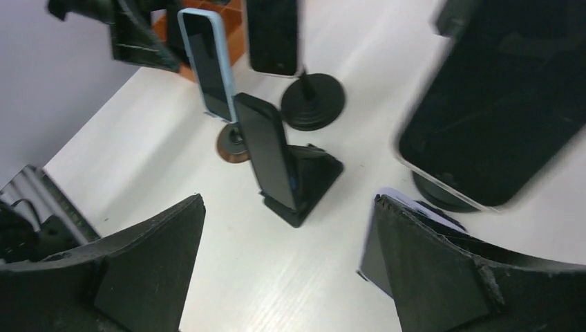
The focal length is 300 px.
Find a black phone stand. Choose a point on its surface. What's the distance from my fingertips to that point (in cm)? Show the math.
Where the fingertips would meet: at (288, 200), depth ≈ 15.0 cm
Black phone stand: at (314, 97), depth ≈ 48.3 cm
Forward = object depth - fingertip depth = 48.3 - 15.0 = 33.3 cm
Right of the fingertips ≈ 3.8 cm
Down from the fingertips ≈ -13.0 cm
Straight-line distance = sqrt(forward^2 + right^2 + down^2) = sqrt(33.3^2 + 3.8^2 + (-13.0)^2) = 35.9 cm
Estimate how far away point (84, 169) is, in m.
0.61
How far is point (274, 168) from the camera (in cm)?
34.3
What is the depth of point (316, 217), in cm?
40.5
